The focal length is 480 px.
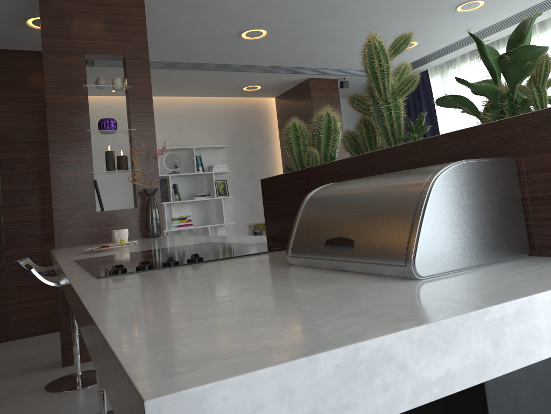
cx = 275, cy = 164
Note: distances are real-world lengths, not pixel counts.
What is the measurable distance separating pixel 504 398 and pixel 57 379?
117 inches

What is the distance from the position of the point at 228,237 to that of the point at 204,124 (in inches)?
190

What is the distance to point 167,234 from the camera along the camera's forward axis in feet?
20.3

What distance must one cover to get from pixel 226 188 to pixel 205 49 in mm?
2495

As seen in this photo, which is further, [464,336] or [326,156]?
[326,156]

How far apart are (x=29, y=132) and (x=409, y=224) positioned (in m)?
4.40

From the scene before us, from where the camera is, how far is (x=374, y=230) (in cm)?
68

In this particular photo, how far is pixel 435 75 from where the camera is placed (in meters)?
6.65

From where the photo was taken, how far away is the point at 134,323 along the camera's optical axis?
1.69 feet

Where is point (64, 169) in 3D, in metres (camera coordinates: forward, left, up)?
(3.23, 1.43, -0.03)

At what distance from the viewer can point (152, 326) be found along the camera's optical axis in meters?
0.49

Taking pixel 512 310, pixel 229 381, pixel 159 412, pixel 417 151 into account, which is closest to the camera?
pixel 159 412

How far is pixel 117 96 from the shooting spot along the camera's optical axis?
636cm

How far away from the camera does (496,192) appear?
2.18ft

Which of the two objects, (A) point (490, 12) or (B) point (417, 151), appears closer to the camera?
(B) point (417, 151)

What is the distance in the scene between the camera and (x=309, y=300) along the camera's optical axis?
538mm

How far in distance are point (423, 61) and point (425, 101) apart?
0.76 metres

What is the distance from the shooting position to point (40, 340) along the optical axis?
3928mm

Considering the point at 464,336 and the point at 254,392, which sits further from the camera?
the point at 464,336

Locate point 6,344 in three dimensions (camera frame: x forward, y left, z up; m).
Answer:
(3.92, 2.22, -1.48)

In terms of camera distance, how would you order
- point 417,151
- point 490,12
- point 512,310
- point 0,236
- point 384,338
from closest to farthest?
point 384,338 < point 512,310 < point 417,151 < point 0,236 < point 490,12

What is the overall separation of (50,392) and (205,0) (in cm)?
287

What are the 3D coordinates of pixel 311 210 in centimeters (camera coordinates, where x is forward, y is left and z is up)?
(86, -7, -8)
